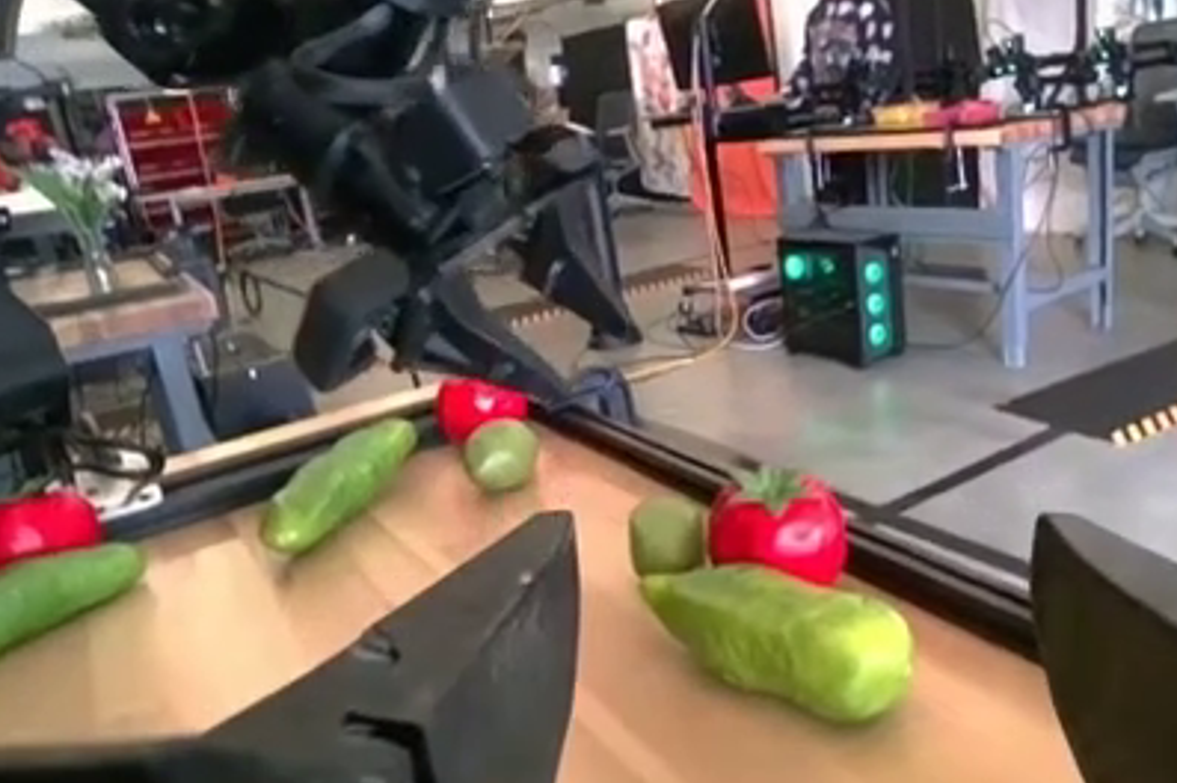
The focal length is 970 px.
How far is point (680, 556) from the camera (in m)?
0.48
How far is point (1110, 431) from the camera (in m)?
2.87
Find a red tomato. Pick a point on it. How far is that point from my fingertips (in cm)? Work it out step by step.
Where the fingertips would meet: at (808, 574), depth ≈ 10.9 cm
Red tomato: at (781, 529), depth ≈ 44.1 cm
Ahead = object depth − fingertip depth = 44.1 − 10.9 = 33.2 cm
Right of the fingertips ≈ 2.0 cm
Down from the fingertips ≈ 3.6 cm
Total distance = √(ahead² + right² + down²) = √(33.2² + 2.0² + 3.6²) = 33.5 cm
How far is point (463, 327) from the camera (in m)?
0.43
